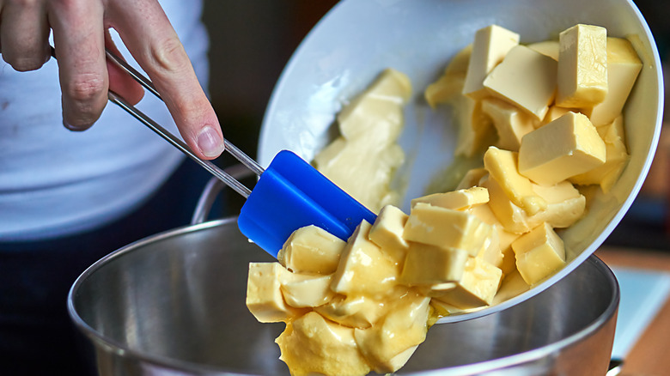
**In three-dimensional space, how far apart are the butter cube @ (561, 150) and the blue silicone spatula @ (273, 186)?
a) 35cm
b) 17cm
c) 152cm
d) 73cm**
b

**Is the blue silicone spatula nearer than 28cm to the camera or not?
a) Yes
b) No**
b

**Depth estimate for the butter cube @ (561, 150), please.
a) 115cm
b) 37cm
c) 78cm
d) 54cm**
d

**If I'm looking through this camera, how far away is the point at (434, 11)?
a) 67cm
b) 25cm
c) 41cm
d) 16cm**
a

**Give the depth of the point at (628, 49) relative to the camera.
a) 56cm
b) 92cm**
a

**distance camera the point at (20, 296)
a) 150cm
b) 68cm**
b

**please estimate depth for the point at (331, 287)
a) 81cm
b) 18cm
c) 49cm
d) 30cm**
c

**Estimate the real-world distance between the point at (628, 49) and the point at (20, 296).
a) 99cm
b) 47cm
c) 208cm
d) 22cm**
b

